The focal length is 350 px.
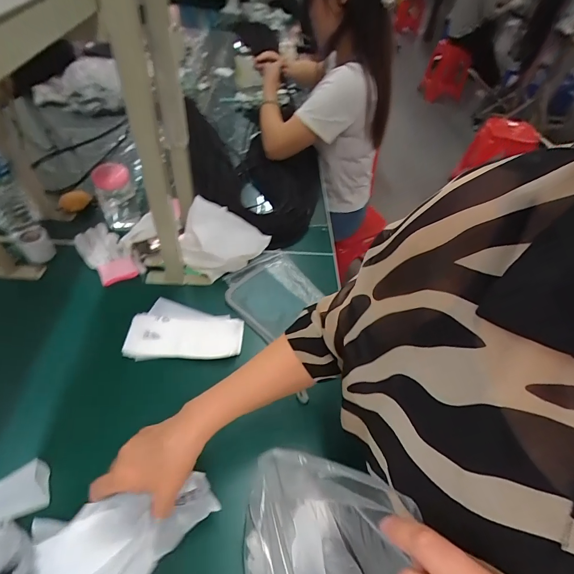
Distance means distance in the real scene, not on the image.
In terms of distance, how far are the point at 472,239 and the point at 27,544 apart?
56.4 centimetres

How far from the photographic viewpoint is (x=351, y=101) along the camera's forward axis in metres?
0.953

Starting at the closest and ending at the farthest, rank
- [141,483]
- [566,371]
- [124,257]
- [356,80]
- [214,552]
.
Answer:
1. [566,371]
2. [141,483]
3. [214,552]
4. [124,257]
5. [356,80]

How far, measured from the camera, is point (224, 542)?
18.94 inches

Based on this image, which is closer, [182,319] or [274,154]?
[182,319]

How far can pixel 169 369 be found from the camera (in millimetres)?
680

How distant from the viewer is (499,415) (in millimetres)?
197

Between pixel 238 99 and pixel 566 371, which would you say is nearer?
pixel 566 371

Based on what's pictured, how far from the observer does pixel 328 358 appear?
0.412 m

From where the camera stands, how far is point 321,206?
1.142 m

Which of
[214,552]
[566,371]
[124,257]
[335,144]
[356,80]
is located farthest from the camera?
[335,144]

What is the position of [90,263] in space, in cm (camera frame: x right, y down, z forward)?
(-40.0, -4.8, 70.3)

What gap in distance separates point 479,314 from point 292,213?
24.97 inches

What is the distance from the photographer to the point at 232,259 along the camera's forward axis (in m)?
0.694

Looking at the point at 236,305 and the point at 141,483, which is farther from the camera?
the point at 236,305

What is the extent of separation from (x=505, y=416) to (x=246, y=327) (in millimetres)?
487

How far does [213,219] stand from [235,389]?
0.392m

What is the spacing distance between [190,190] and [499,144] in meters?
2.378

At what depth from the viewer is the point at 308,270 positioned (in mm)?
795

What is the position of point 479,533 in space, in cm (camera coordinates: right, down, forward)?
(11.0, 14.1, 19.8)

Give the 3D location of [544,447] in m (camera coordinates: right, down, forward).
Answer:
(0.133, 0.083, 0.179)

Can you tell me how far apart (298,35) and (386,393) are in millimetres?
2363

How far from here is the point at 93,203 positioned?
80.6 centimetres
